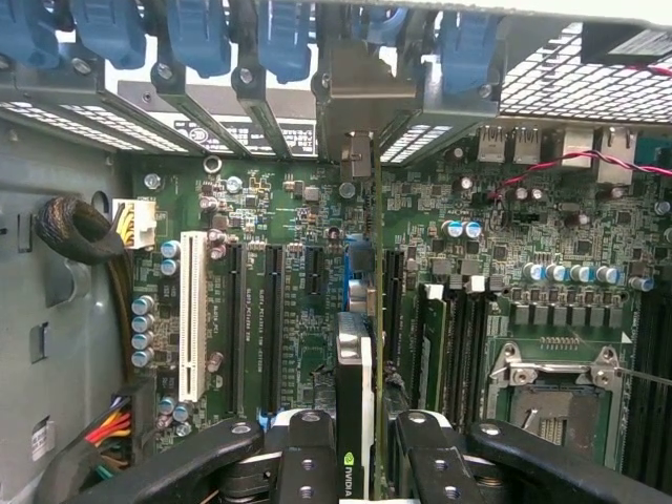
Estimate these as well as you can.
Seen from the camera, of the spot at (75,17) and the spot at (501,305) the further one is the spot at (501,305).
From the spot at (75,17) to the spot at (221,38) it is 0.031 m.
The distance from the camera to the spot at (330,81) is 0.104 m.
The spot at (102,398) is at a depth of 0.203 m.
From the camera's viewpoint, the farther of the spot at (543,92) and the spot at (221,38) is the spot at (543,92).
